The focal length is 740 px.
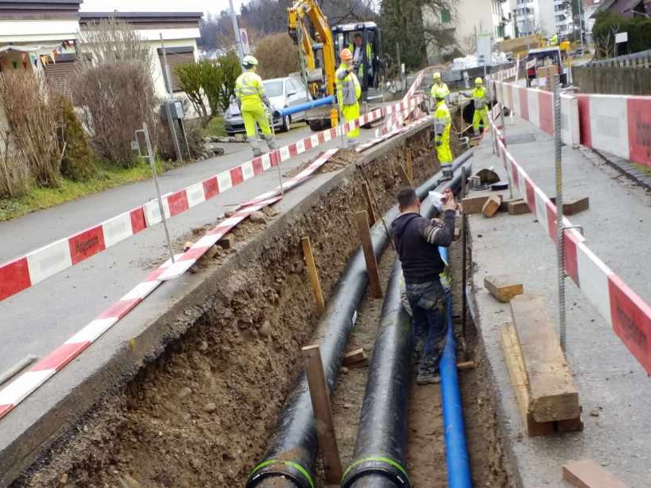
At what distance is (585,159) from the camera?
1145cm

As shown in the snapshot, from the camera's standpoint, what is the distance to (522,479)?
10.7 feet

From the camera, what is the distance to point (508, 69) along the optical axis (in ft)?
101

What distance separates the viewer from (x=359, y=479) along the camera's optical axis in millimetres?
4228

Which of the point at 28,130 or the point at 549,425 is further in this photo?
the point at 28,130

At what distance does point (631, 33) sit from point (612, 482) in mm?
36412

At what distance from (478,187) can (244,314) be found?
4.83 metres

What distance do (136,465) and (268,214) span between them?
392cm

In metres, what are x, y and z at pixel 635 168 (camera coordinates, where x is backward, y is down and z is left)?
(-9.63, -0.98, -4.01)

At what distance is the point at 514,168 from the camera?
7.32 m

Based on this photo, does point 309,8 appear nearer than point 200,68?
Yes

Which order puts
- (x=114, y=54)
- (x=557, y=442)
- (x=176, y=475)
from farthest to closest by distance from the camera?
(x=114, y=54)
(x=176, y=475)
(x=557, y=442)

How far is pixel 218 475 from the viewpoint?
4.78 meters

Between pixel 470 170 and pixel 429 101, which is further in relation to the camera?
pixel 429 101

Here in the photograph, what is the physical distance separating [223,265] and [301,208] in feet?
8.03

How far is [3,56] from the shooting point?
62.2 feet

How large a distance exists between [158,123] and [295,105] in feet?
22.3

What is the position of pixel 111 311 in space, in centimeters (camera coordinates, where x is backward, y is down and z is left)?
(-500, 46, 144)

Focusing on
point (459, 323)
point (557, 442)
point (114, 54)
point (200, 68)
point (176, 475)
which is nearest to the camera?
point (557, 442)

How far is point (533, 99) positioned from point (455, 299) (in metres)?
3.23

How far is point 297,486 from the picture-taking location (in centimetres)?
426

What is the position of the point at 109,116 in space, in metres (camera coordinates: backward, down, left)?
(-14.51, -2.50, 4.22)

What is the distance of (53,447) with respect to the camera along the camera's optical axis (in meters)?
3.59
